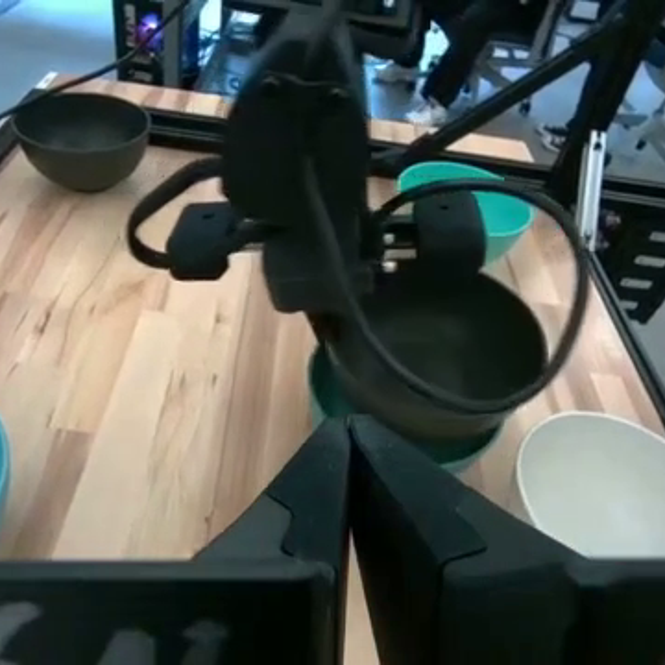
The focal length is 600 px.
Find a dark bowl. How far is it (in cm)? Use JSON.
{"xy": [84, 130], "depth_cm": 73.1}
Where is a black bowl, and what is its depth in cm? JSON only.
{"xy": [460, 333], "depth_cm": 40.6}
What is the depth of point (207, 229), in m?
0.358
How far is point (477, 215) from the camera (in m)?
0.339
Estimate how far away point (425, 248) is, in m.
0.336
